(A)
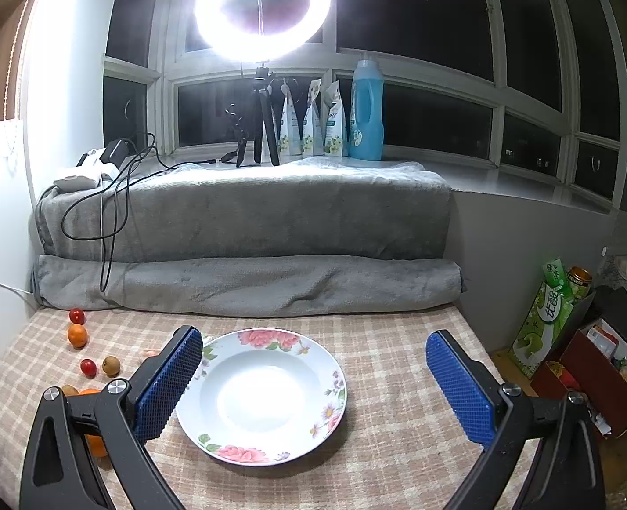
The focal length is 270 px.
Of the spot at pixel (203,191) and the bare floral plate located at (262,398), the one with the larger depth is the spot at pixel (203,191).
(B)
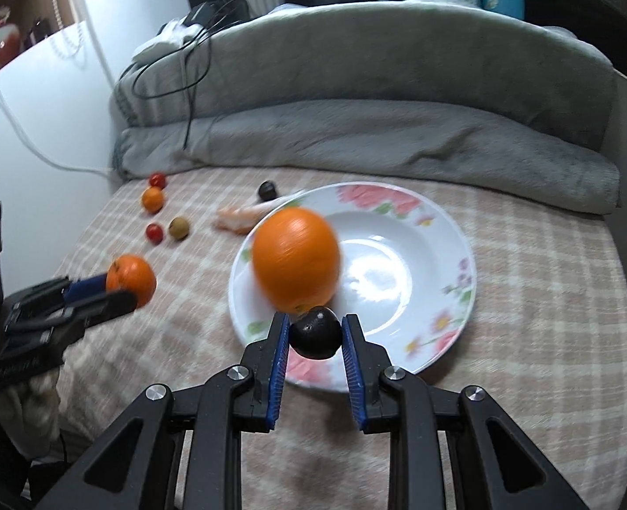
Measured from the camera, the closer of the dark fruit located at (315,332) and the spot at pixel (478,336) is the dark fruit located at (315,332).
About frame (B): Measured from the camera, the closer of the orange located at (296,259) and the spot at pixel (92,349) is the orange located at (296,259).
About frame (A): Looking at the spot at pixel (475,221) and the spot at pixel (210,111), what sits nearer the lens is the spot at pixel (475,221).
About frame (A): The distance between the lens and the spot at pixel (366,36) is 33.7 in.
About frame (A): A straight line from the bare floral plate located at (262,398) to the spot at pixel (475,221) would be 17.1 in long.
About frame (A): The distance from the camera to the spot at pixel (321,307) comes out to 15.7 in.
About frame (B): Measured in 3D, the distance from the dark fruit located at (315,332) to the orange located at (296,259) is 2.3 in.
